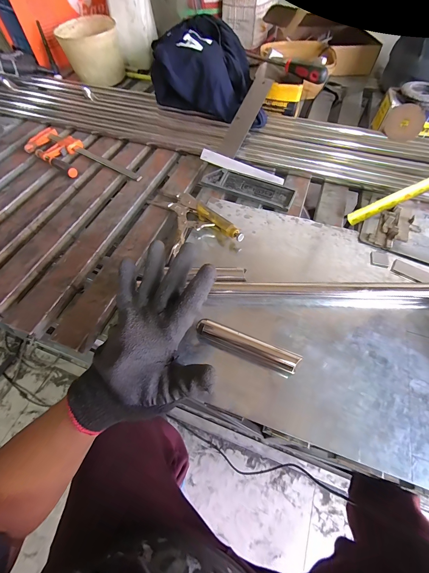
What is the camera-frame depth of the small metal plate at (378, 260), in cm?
40.9
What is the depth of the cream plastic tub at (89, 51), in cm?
72.3
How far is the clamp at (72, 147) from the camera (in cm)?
54.9
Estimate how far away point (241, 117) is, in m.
0.536
